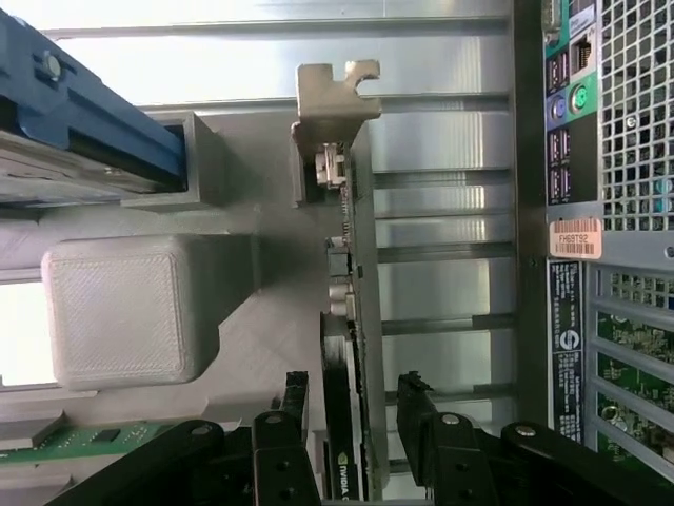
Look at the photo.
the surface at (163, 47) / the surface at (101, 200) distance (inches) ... 3.4
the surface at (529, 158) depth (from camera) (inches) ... 8.2
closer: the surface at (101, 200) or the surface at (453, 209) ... surface at (101, 200)
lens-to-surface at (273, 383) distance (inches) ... 8.6
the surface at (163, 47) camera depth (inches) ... 8.4
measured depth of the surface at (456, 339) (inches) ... 9.0
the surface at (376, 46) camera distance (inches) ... 8.6
